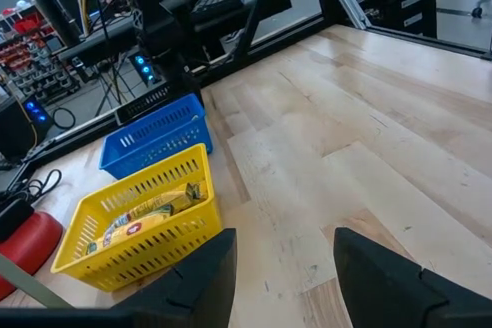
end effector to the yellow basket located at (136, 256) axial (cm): 15.0
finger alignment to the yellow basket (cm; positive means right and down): -11.9, 10.4
